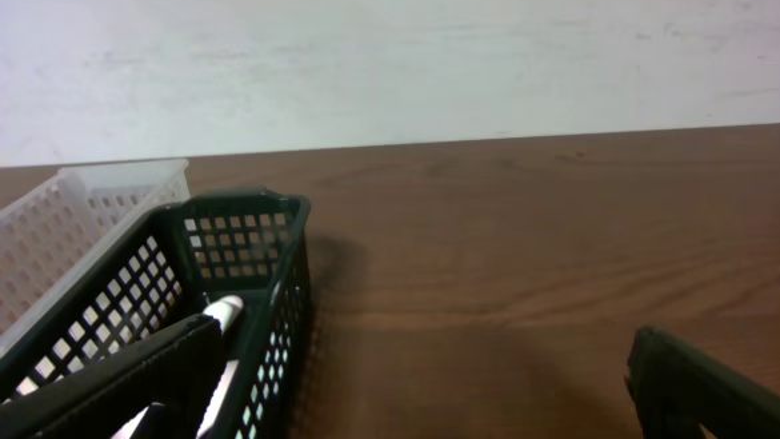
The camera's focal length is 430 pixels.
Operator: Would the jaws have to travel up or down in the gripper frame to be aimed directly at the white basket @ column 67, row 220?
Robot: Down
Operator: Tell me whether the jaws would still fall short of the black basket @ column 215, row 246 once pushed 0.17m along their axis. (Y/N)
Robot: Y
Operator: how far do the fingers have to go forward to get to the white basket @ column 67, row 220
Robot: 10.4in
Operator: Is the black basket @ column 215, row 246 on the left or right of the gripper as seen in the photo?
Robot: Left
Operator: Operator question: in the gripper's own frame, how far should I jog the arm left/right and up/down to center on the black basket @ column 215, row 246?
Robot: Left: 6.6in and down: 4.3in
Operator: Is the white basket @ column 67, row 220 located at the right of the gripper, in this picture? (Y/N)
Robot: N
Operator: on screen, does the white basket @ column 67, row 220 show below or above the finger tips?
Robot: Above
